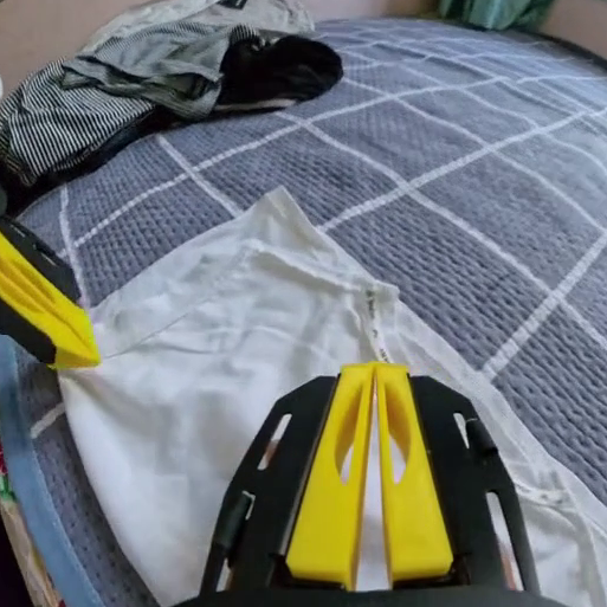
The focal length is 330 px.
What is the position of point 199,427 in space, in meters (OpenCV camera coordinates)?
(-0.062, 0.068, 0.181)

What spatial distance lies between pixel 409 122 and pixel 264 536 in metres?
0.436

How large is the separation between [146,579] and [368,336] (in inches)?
7.57

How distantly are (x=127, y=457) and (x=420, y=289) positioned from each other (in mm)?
217

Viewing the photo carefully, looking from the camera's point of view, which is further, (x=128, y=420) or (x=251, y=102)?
(x=251, y=102)

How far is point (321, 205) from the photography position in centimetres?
28.2

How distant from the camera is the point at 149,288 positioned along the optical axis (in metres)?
0.247

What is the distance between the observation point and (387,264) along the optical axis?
23.6 centimetres

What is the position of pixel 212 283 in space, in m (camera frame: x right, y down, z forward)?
(-0.066, -0.016, 0.241)

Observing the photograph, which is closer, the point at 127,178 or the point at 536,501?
the point at 536,501

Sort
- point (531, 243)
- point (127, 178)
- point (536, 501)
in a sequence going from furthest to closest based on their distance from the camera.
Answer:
point (127, 178) > point (531, 243) > point (536, 501)

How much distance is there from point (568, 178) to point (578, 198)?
4.0 centimetres

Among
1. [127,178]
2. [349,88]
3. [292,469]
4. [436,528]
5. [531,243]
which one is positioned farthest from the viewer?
[349,88]

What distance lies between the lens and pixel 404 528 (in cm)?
5.5

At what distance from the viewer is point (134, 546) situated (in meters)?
0.142

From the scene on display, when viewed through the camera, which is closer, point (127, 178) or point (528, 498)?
point (528, 498)

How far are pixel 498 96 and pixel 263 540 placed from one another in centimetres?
64.0

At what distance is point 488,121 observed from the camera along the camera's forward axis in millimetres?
377

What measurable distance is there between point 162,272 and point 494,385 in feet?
0.814

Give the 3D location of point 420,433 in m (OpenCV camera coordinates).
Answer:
(0.030, 0.034, 0.078)

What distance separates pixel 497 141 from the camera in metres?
0.342

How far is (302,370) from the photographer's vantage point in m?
0.193

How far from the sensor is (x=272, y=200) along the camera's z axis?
29.1cm
